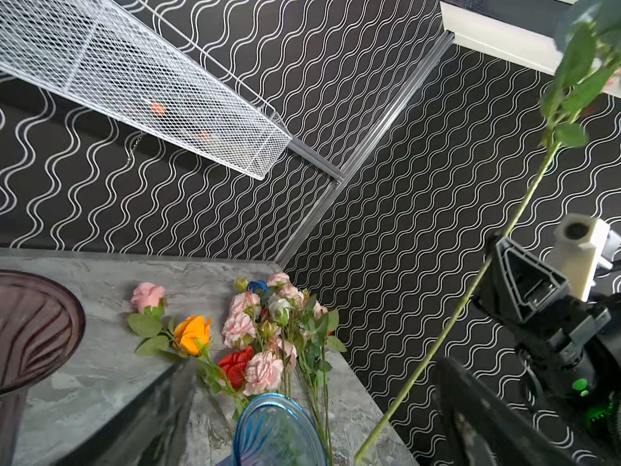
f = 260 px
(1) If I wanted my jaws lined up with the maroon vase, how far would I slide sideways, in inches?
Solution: 9.3 in left
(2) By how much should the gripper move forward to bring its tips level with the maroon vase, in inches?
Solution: 3.4 in
